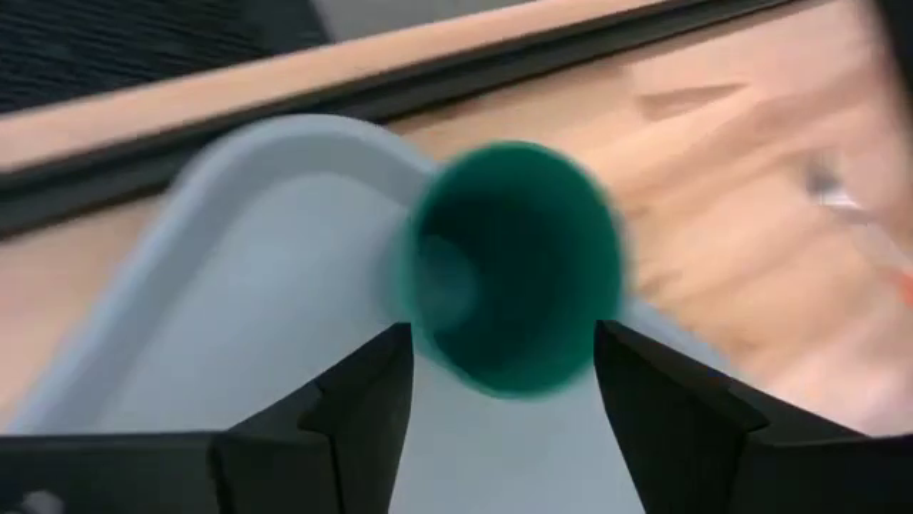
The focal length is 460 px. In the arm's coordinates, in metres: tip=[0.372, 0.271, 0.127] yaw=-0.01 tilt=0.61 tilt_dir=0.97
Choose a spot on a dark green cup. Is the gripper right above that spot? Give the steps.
Dark green cup: at (511, 273)
Going straight down, the gripper lands at: (387, 336)
Error right in the image ≈ 0.048 m
Error up in the image ≈ 0.028 m
Image right, in the arm's axes = (cos(yaw), sin(yaw)) = (cos(-0.01), sin(-0.01)) = (1.000, -0.010)
Image up, in the arm's axes = (-sin(yaw), cos(yaw)) = (0.010, 1.000)
Move = error right × image right + error up × image up = 0.048 × (1.000, -0.010) + 0.028 × (0.010, 1.000) = (0.048, 0.028) m
New position = tip + move = (0.372, 0.271) + (0.048, 0.028) = (0.420, 0.299) m
Length of the move = √(0.048² + 0.028²) = 0.056 m
Lined up (within 0.02 m)? 0.056 ≥ 0.02, so no
